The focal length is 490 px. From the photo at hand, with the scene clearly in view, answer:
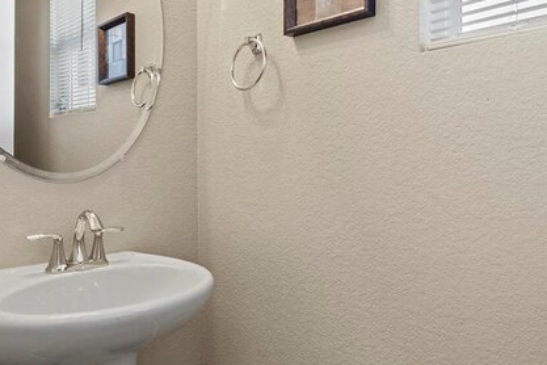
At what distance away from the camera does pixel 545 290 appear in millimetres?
918

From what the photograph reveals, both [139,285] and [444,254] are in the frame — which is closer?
[444,254]

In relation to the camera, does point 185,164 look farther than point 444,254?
Yes

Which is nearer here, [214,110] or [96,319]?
[96,319]

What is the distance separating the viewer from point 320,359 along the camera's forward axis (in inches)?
51.4

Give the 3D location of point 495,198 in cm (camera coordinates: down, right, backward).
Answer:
(3, 44, -98)

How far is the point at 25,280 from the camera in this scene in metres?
1.17

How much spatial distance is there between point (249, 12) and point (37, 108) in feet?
2.17

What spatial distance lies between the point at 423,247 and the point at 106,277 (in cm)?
80

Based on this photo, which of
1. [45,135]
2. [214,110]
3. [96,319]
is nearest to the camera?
[96,319]

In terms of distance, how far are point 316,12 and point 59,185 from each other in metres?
0.84

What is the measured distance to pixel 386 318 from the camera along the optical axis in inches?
45.8

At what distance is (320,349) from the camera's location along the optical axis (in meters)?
1.30

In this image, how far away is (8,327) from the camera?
91cm

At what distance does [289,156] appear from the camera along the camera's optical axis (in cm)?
136

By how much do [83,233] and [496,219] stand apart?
100 centimetres

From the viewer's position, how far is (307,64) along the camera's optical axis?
1.30m

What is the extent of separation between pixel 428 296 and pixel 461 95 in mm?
441

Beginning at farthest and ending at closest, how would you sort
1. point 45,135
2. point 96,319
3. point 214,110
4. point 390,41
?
point 214,110 > point 45,135 > point 390,41 > point 96,319

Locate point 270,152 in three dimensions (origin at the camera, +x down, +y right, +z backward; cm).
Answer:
(-9, -1, -141)

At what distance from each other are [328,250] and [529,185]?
0.52 meters

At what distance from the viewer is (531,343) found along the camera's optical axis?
94 cm

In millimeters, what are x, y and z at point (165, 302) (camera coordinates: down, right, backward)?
(249, -224, -1035)
